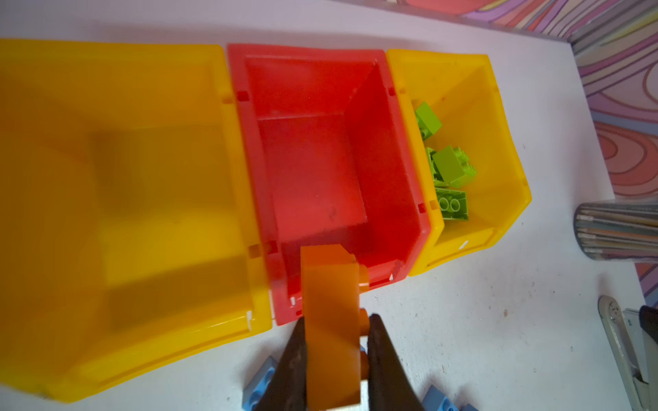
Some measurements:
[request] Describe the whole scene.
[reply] Three plastic bins, two yellow and one red, sit side by side on a white surface, and one of the yellow ones has green toy bricks in it. A dark gripper holds an orange brick in front of them, with some blue bricks lying on the table nearby. A colourful swirly pattern shows along the top right.
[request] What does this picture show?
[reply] A gripper holds an orange toy brick above a white table with yellow and red plastic bins on it.
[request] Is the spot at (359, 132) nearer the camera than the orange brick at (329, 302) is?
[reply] No.
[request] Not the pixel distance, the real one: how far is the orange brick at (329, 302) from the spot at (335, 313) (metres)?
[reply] 0.004
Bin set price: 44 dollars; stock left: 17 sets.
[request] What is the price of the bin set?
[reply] 44 dollars
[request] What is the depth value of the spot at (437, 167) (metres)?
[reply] 0.229
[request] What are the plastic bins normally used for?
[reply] Storing or sorting small items
